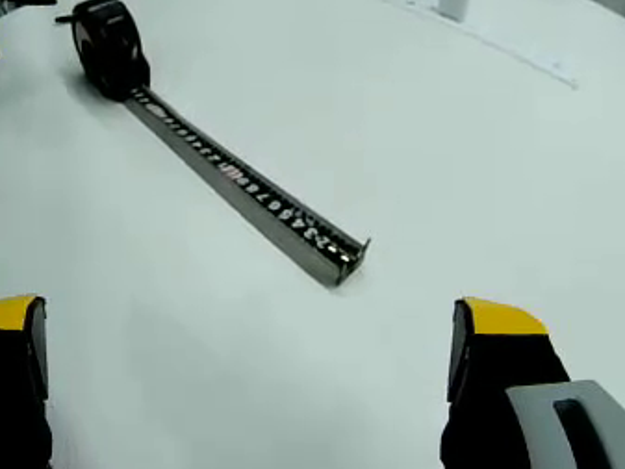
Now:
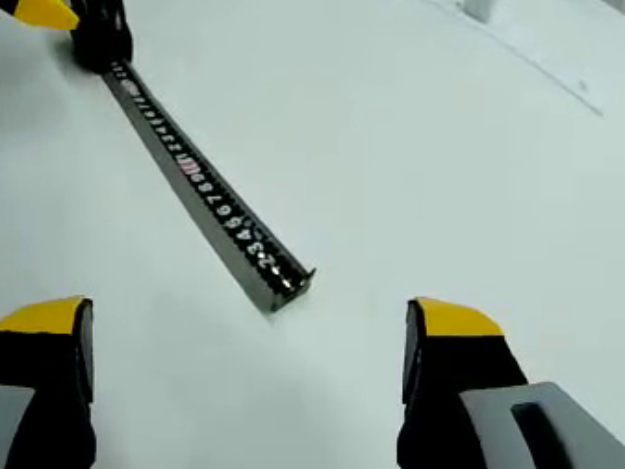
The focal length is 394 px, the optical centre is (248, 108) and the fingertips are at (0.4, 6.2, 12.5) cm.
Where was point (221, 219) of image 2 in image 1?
[275, 213]
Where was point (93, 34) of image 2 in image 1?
[112, 64]
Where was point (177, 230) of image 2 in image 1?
[231, 230]
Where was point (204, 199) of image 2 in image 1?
[255, 198]
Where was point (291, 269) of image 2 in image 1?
[346, 245]
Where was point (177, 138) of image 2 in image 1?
[213, 149]
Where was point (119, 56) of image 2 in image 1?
[138, 83]
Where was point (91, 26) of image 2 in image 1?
[110, 56]
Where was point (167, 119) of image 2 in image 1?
[200, 135]
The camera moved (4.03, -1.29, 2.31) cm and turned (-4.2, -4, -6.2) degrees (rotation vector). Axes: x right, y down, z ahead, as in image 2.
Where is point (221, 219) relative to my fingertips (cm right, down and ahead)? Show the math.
Match in image 1: (275, 213)
Lens distortion: small
With the camera's turn undone = (275, 213) rotated by (4.2, 4, 6.2) degrees = (292, 187)
Disparity in x = 292 - 221 = 71 px
Pixels from centre = 292 - 248 = 44 px
Depth = (focal length * move right - pixels from centre * move ahead) / disparity = (394 * 4.03 - 44 * 2.31) / 71 = (1587.82 - 101.64) / 71 = 1486.18 / 71 = 20.9 cm
Right of the camera ≈ -1.5 cm
Down from the camera ≈ 6.1 cm
From the fingertips = (right, down, depth) - fingertips = (-1.5, 6.1, 20.9) - (0.4, 6.2, 12.5) = (-1.9, -0.1, 8.4) cm
Between the fingers? no
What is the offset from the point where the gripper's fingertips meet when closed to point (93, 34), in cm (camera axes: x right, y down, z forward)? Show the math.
Match in image 1: (112, 64)
Lens distortion: too large to triangulate
Depth ≈ 30.6 cm
Right of the camera ≈ -12.9 cm
Down from the camera ≈ -6.2 cm
From the fingertips = (right, down, depth) - fingertips = (-12.9, -6.2, 30.6) - (0.4, 6.2, 12.5) = (-13.3, -12.4, 18.1) cm
Between the fingers? no
